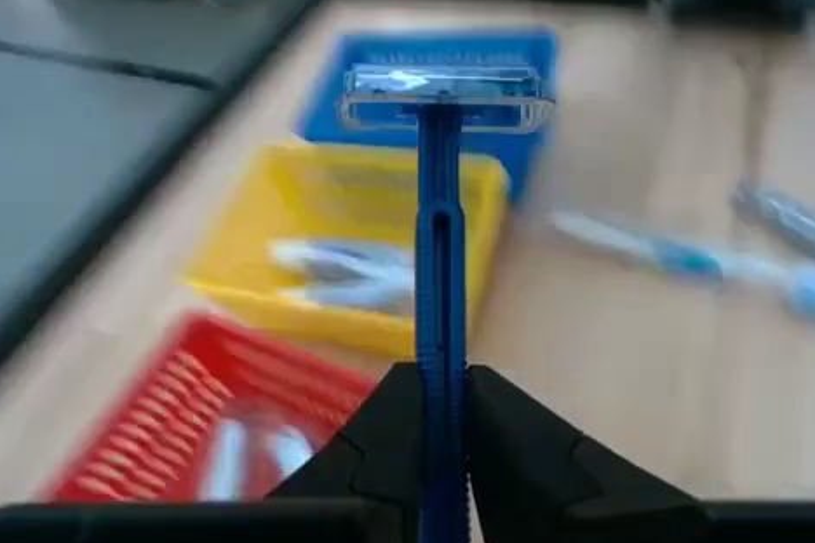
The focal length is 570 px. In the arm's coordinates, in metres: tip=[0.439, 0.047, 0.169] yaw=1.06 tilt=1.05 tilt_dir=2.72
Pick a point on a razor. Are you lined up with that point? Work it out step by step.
Razor: pixel (439, 241)
Spot straight below the gripper: (445, 395)
Error right in the picture ~ 0.002 m
Error up in the picture ~ 0.019 m
Picture right, in the arm's axes = (cos(yaw), sin(yaw)) = (cos(1.06), sin(1.06)) = (0.489, 0.872)
Picture up, in the arm's axes = (-sin(yaw), cos(yaw)) = (-0.872, 0.489)
Move = error right * picture right + error up * picture up = 0.002 * (0.489, 0.872) + 0.019 * (-0.872, 0.489) = (-0.016, 0.011) m
Target = tip + move = (0.439, 0.047) + (-0.016, 0.011) = (0.423, 0.058) m
Length of the move = sqrt((-0.016)**2 + 0.011**2) = 0.019 m
Lined up (within 0.02 m)? 0.019 < 0.02, so yes
